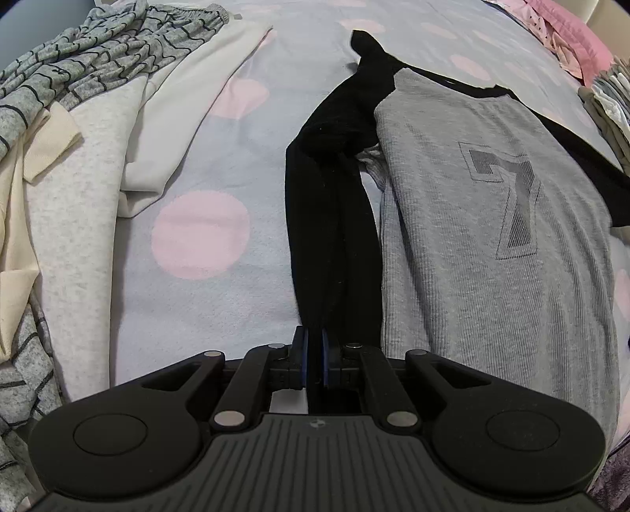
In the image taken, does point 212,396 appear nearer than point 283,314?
Yes

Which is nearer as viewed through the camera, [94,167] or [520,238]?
[94,167]

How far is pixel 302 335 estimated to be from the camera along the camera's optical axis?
0.131m

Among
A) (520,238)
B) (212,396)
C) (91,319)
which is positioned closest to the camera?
(212,396)

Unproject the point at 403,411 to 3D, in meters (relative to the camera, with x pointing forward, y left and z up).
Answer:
(0.063, -0.020, -0.035)

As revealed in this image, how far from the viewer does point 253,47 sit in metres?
0.276

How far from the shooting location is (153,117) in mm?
209

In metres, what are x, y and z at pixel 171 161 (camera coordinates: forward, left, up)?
(0.200, 0.115, 0.081)

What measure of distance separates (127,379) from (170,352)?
0.037 meters

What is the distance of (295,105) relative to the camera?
0.245 m

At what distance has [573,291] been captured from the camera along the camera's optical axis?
20.3 centimetres

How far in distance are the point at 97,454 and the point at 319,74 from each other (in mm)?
338

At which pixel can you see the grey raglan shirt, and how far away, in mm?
[492,244], 207 mm

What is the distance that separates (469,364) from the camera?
0.172 metres

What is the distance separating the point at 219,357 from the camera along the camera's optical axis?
0.092 meters

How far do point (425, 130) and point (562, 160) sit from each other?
0.759ft

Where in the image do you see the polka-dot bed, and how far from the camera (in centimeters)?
[197,276], 18.1 centimeters

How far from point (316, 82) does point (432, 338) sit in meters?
0.260

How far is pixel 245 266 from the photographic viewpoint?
0.613 feet
